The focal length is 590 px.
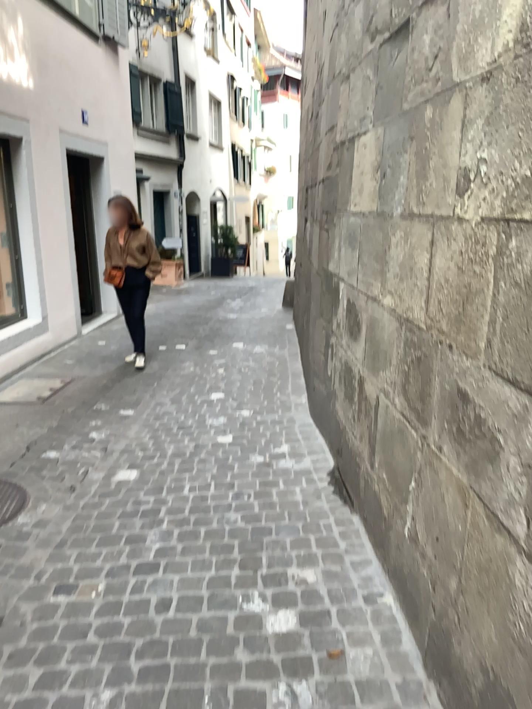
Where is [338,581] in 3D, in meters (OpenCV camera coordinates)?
(0.28, 0.89, 2.26)

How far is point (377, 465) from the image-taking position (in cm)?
246

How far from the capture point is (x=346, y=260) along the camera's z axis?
3.10m

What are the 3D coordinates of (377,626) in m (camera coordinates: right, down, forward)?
(0.38, 0.96, 2.03)

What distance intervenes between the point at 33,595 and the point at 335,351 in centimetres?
195

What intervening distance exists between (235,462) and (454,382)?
1.94 meters

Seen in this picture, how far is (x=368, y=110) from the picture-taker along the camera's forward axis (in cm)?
260

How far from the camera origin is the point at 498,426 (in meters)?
1.38

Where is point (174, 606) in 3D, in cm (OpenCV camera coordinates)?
(-33, 94, 215)

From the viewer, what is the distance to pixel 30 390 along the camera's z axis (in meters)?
4.89

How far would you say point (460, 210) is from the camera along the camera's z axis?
1.59 meters

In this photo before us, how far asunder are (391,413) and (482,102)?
1.17 meters

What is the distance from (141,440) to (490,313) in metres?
2.76

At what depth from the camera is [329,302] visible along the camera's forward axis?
145 inches

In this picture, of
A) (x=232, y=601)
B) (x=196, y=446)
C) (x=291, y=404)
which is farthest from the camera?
(x=291, y=404)

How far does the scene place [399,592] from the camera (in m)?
2.12

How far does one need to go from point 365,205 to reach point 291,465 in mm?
1472

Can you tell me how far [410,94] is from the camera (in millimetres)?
2039

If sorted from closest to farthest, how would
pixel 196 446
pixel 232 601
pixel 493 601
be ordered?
1. pixel 493 601
2. pixel 232 601
3. pixel 196 446

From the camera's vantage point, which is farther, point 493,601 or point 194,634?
point 194,634

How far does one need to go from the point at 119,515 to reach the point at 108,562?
38 centimetres

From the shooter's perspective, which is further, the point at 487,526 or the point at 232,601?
the point at 232,601

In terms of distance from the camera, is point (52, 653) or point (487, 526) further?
point (52, 653)
